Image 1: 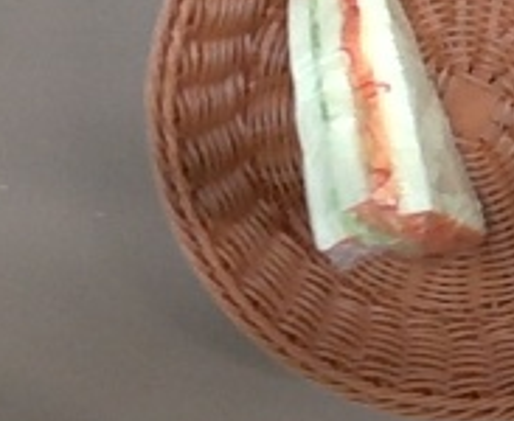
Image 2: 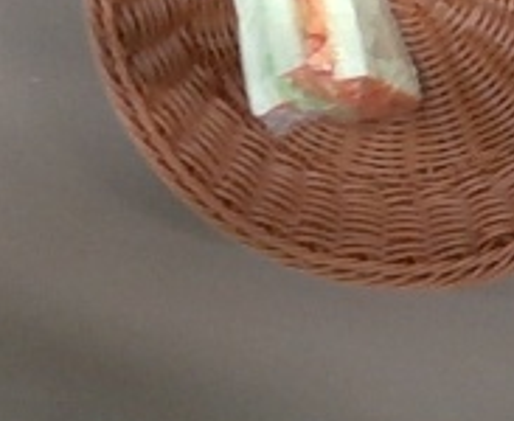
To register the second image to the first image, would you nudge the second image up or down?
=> Down.
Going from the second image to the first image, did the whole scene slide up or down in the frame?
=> Down.
